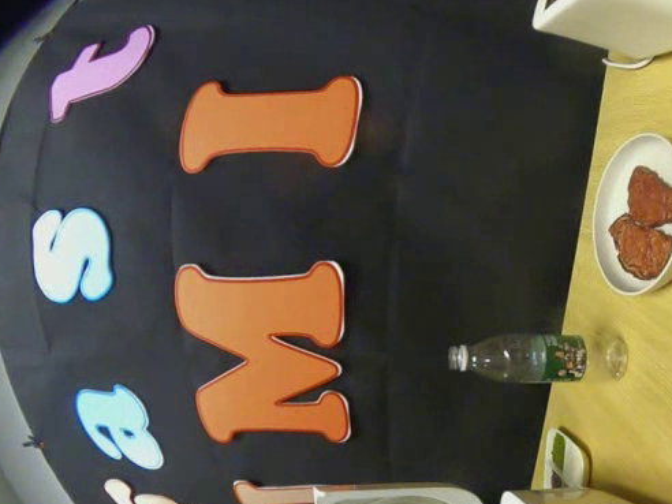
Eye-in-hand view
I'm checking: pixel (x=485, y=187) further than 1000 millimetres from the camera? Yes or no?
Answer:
No.
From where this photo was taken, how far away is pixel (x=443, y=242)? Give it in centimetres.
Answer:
Roughly 67.7 centimetres.
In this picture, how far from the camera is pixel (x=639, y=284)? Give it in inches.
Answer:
Roughly 15.7 inches.
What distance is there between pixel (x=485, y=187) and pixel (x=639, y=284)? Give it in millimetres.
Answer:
Roughly 312 millimetres.
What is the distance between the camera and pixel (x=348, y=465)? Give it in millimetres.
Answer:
Roughly 784 millimetres.
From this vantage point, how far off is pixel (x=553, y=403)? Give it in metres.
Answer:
Roughly 0.675 metres.
